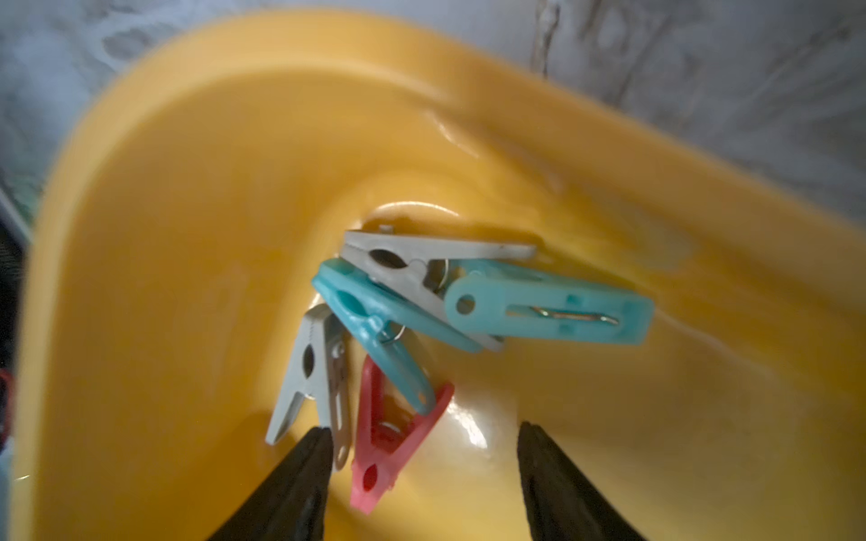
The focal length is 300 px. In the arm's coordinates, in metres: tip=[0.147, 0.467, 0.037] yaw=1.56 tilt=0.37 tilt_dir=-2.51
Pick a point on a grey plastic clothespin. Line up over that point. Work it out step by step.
Grey plastic clothespin: at (314, 378)
Going straight down, the gripper lands at: (433, 427)
Gap right in the image ≈ -0.039 m
Gap up in the image ≈ 0.015 m
Image right, in the arm's axes = (cos(yaw), sin(yaw)) = (cos(1.56), sin(1.56)) = (0.011, 1.000)
Image up, in the arm's axes = (-sin(yaw), cos(yaw)) = (-1.000, 0.011)
Move = gap right · image right + gap up · image up = -0.039 · (0.011, 1.000) + 0.015 · (-1.000, 0.011) = (-0.015, -0.039) m
Goal = tip + move = (0.147, 0.467) + (-0.015, -0.039) = (0.132, 0.428) m
Distance to move = √((-0.015)² + (-0.039)²) = 0.042 m
Lined up before the move (within 0.02 m)? 0.042 ≥ 0.02, so no
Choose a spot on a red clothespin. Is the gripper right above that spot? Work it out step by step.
Red clothespin: at (386, 447)
Going straight down, the gripper lands at: (433, 427)
Gap right in the image ≈ -0.015 m
Gap up in the image ≈ -0.007 m
Image right, in the arm's axes = (cos(yaw), sin(yaw)) = (cos(1.56), sin(1.56)) = (0.011, 1.000)
Image up, in the arm's axes = (-sin(yaw), cos(yaw)) = (-1.000, 0.011)
Move = gap right · image right + gap up · image up = -0.015 · (0.011, 1.000) + (-0.007) · (-1.000, 0.011) = (0.007, -0.015) m
Goal = tip + move = (0.147, 0.467) + (0.007, -0.015) = (0.154, 0.452) m
Distance to move = √(0.007² + (-0.015)²) = 0.017 m
Lined up (within 0.02 m)? 0.017 < 0.02, so yes
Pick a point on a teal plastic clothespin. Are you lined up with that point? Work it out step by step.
Teal plastic clothespin: at (506, 299)
Going straight down, the gripper lands at: (433, 427)
Gap right in the image ≈ 0.022 m
Gap up in the image ≈ 0.045 m
Image right, in the arm's axes = (cos(yaw), sin(yaw)) = (cos(1.56), sin(1.56)) = (0.011, 1.000)
Image up, in the arm's axes = (-sin(yaw), cos(yaw)) = (-1.000, 0.011)
Move = gap right · image right + gap up · image up = 0.022 · (0.011, 1.000) + 0.045 · (-1.000, 0.011) = (-0.045, 0.022) m
Goal = tip + move = (0.147, 0.467) + (-0.045, 0.022) = (0.102, 0.489) m
Distance to move = √((-0.045)² + 0.022²) = 0.050 m
Lined up (within 0.02 m)? 0.050 ≥ 0.02, so no
